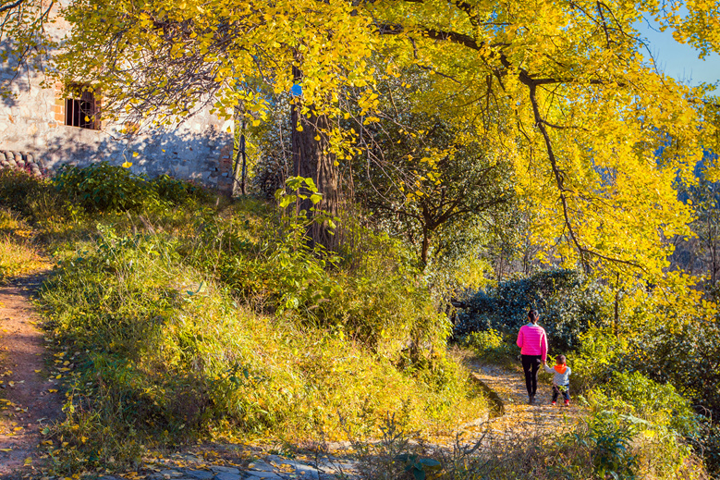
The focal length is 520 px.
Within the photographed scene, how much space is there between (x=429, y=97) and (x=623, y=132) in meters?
4.24

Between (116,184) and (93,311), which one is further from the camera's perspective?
(116,184)

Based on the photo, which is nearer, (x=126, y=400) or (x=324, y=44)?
(x=126, y=400)

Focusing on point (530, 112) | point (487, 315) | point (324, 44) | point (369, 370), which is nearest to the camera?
point (324, 44)

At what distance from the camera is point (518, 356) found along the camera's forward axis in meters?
15.7

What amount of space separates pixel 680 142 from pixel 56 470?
27.0ft

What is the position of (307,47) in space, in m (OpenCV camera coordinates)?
(-0.55, -2.00, 5.45)

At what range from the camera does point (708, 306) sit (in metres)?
8.30

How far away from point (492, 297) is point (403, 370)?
1206 centimetres

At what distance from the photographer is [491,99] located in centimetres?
1086

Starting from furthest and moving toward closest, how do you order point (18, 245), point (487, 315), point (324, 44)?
point (487, 315), point (18, 245), point (324, 44)

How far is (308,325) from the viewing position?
640cm

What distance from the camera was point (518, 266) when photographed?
4923cm

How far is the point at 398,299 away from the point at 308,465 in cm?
340

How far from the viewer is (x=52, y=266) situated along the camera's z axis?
725 centimetres

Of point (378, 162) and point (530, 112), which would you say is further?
point (530, 112)

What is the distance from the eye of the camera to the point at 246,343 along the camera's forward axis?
5.29 meters

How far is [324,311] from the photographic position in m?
6.68

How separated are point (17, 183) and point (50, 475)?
899 cm

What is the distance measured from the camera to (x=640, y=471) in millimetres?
4865

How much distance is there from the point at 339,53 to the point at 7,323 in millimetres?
4374

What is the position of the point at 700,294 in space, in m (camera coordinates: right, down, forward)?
(5.08, 0.81, 7.79)

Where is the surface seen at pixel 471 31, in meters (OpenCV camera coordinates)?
(1.91, -3.55, 8.94)
